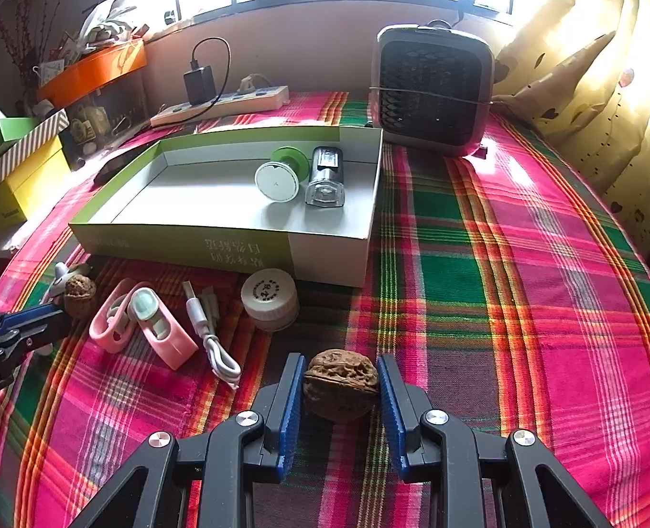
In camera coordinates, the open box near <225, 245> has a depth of 0.15 meters.
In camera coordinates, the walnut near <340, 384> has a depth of 0.10 meters.
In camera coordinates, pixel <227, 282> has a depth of 0.17 meters.
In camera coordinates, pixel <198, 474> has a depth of 0.06 meters.
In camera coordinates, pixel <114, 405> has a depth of 0.11 meters.
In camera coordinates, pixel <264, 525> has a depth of 0.08 meters.
